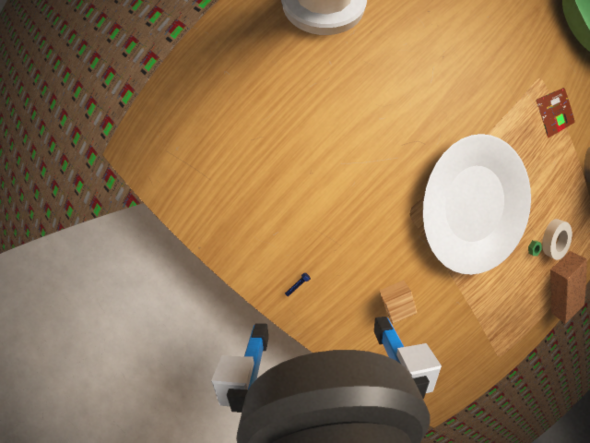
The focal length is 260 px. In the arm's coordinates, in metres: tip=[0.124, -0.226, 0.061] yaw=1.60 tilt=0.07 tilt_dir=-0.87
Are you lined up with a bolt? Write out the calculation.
Bolt: pixel (298, 283)
Going straight down, the gripper lands at: (320, 268)
Offset right in the picture ≈ -0.024 m
Offset up in the picture ≈ -0.015 m
Picture right, in the arm's axes = (cos(yaw), sin(yaw)) = (cos(1.60), sin(1.60)) = (-0.029, 1.000)
Picture up, in the arm's axes = (-sin(yaw), cos(yaw)) = (-1.000, -0.029)
Move = offset right · picture right + offset up · picture up = -0.024 · (-0.029, 1.000) + (-0.015) · (-1.000, -0.029) = (0.016, -0.024) m
Goal = tip + move = (0.124, -0.226) + (0.016, -0.024) = (0.140, -0.250) m
Length of the move = √(0.016² + (-0.024)²) = 0.029 m
Lined up (within 0.02 m)? 0.029 ≥ 0.02, so no
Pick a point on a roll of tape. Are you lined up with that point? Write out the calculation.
Roll of tape: pixel (561, 241)
Going straight down, the gripper lands at: (320, 268)
Offset right in the picture ≈ 0.366 m
Offset up in the picture ≈ 0.012 m
Picture right, in the arm's axes = (cos(yaw), sin(yaw)) = (cos(1.60), sin(1.60)) = (-0.029, 1.000)
Picture up, in the arm's axes = (-sin(yaw), cos(yaw)) = (-1.000, -0.029)
Move = offset right · picture right + offset up · picture up = 0.366 · (-0.029, 1.000) + 0.012 · (-1.000, -0.029) = (-0.023, 0.366) m
Goal = tip + move = (0.124, -0.226) + (-0.023, 0.366) = (0.101, 0.140) m
Length of the move = √((-0.023)² + 0.366²) = 0.367 m
Lined up (within 0.02 m)? 0.367 ≥ 0.02, so no
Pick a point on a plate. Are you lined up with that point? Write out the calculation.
Plate: pixel (477, 204)
Going straight down, the gripper lands at: (320, 268)
Offset right in the picture ≈ 0.184 m
Offset up in the picture ≈ 0.068 m
Picture right, in the arm's axes = (cos(yaw), sin(yaw)) = (cos(1.60), sin(1.60)) = (-0.029, 1.000)
Picture up, in the arm's axes = (-sin(yaw), cos(yaw)) = (-1.000, -0.029)
Move = offset right · picture right + offset up · picture up = 0.184 · (-0.029, 1.000) + 0.068 · (-1.000, -0.029) = (-0.073, 0.182) m
Goal = tip + move = (0.124, -0.226) + (-0.073, 0.182) = (0.051, -0.044) m
Length of the move = √((-0.073)² + 0.182²) = 0.196 m
Lined up (within 0.02 m)? 0.196 ≥ 0.02, so no
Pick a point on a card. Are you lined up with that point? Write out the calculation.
Card: pixel (555, 112)
Going straight down, the gripper lands at: (320, 268)
Offset right in the picture ≈ 0.341 m
Offset up in the picture ≈ 0.195 m
Picture right, in the arm's axes = (cos(yaw), sin(yaw)) = (cos(1.60), sin(1.60)) = (-0.029, 1.000)
Picture up, in the arm's axes = (-sin(yaw), cos(yaw)) = (-1.000, -0.029)
Move = offset right · picture right + offset up · picture up = 0.341 · (-0.029, 1.000) + 0.195 · (-1.000, -0.029) = (-0.205, 0.335) m
Goal = tip + move = (0.124, -0.226) + (-0.205, 0.335) = (-0.081, 0.109) m
Length of the move = √((-0.205)² + 0.335²) = 0.393 m
Lined up (within 0.02 m)? 0.393 ≥ 0.02, so no
